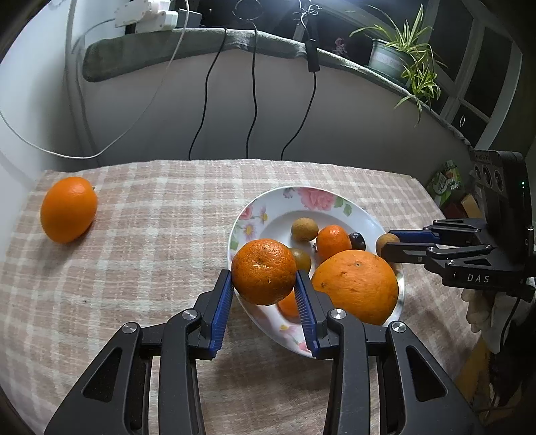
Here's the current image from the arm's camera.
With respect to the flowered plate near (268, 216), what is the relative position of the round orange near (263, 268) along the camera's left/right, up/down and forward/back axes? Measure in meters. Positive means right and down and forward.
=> -0.005, 0.029, -0.096
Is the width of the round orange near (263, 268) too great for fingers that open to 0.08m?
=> no
